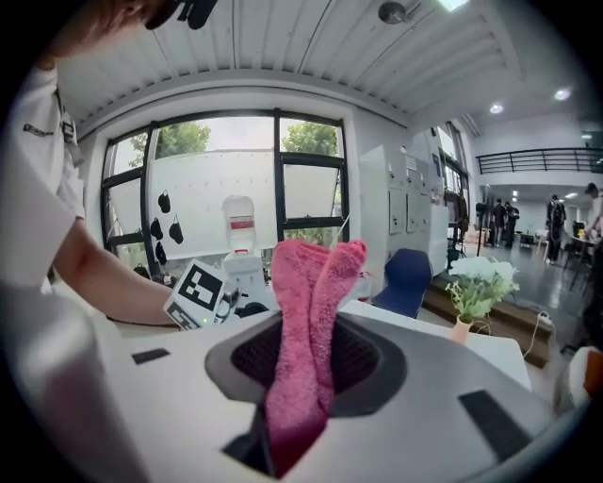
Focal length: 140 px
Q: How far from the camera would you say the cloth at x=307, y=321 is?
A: 0.08 m
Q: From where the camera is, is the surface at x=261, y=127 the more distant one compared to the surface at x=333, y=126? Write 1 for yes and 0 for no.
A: 0
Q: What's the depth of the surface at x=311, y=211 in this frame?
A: 1.85 m
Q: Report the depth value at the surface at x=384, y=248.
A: 1.33 m
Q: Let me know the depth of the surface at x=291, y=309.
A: 0.09 m
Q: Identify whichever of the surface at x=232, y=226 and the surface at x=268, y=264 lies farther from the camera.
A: The surface at x=268, y=264
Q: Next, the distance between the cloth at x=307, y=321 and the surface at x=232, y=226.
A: 1.14 m
